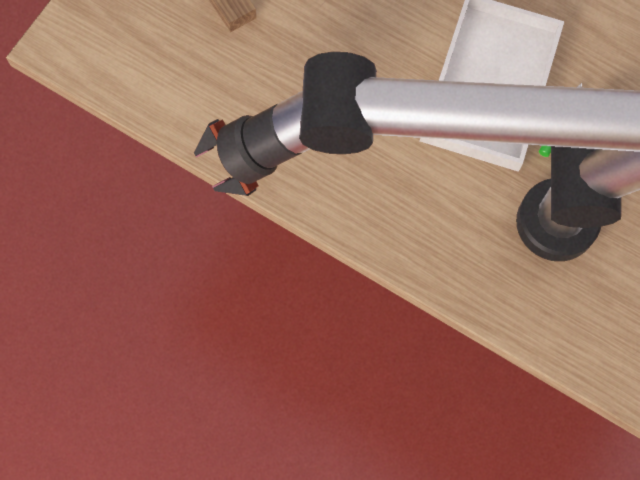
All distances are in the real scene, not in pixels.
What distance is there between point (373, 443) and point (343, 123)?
1.187 meters

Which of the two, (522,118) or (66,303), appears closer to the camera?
(522,118)

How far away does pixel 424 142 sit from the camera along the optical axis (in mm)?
1434

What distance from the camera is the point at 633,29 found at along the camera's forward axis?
4.879 feet

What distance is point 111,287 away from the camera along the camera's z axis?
2274 mm

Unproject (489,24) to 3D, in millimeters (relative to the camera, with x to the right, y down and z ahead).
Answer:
(234, -297, 1484)

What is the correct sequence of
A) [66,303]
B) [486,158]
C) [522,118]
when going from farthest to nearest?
[66,303]
[486,158]
[522,118]

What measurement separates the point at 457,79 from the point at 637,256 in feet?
1.098

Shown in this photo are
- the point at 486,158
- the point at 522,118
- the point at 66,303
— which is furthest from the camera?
the point at 66,303

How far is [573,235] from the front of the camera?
4.462ft

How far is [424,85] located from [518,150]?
33.7 cm

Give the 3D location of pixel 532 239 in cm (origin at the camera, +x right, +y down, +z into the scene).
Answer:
(26.9, -0.1, 136.1)

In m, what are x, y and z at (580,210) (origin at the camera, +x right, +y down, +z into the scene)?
(0.295, -0.033, 1.218)

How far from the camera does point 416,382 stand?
2221 millimetres

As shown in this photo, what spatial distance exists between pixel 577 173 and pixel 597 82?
295 mm

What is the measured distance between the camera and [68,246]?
2300 millimetres

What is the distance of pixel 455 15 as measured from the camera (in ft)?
4.891

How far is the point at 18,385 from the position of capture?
2211 mm

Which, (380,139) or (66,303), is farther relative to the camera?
(66,303)

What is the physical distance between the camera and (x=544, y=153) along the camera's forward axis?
1.420 meters

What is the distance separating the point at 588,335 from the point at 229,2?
650mm

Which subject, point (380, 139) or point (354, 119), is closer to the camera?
point (354, 119)

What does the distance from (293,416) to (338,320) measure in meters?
0.221
